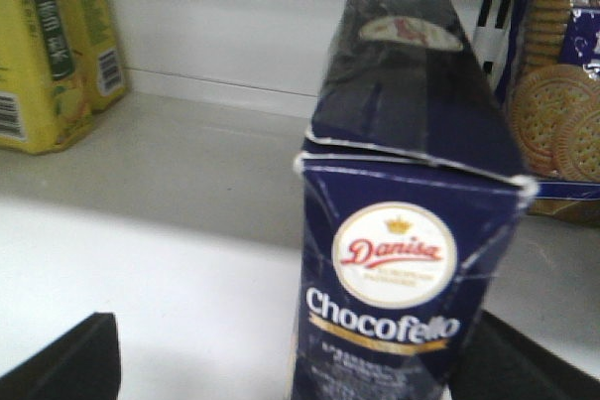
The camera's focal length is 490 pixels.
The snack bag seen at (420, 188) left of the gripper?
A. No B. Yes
A
